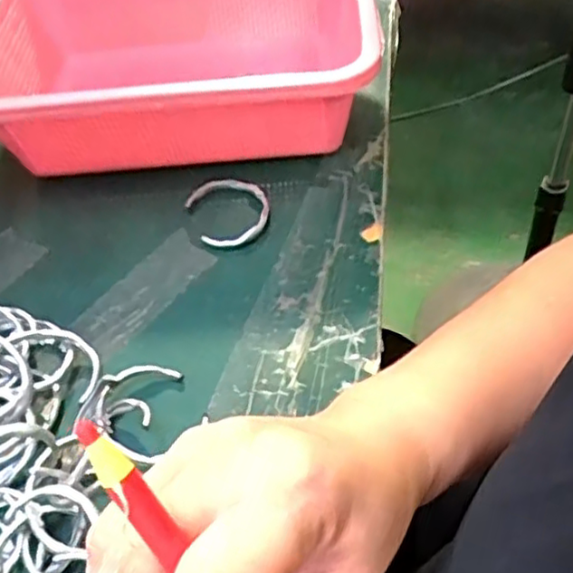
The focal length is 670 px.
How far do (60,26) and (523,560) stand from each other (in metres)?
0.580

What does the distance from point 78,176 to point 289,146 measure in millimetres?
167

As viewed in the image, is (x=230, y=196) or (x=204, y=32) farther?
(x=204, y=32)

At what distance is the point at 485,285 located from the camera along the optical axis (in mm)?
1326

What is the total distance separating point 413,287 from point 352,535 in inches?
51.35

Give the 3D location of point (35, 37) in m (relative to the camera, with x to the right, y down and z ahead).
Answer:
(-0.208, -0.207, 0.589)

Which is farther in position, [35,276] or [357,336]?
[35,276]

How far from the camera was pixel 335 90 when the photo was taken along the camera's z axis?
1.469ft

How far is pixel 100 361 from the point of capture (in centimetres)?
41.7

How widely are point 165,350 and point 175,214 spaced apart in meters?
0.124

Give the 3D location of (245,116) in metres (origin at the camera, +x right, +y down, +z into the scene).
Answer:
(-0.027, -0.115, 0.465)

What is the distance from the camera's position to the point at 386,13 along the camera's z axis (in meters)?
0.641

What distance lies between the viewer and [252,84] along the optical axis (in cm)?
45.7

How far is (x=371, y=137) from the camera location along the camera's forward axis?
53.7 cm

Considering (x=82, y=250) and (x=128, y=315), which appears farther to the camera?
(x=82, y=250)

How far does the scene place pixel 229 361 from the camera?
40.7cm

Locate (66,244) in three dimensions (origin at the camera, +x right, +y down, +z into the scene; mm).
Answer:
(-157, -29, 497)

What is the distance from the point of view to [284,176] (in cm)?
51.3

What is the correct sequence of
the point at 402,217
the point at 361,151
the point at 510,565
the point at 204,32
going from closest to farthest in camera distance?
the point at 510,565
the point at 361,151
the point at 204,32
the point at 402,217

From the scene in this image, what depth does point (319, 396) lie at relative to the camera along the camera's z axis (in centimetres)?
38.5

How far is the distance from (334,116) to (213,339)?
18.0 centimetres

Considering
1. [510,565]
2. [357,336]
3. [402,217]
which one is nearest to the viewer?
[510,565]

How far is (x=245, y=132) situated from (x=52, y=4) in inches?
9.34
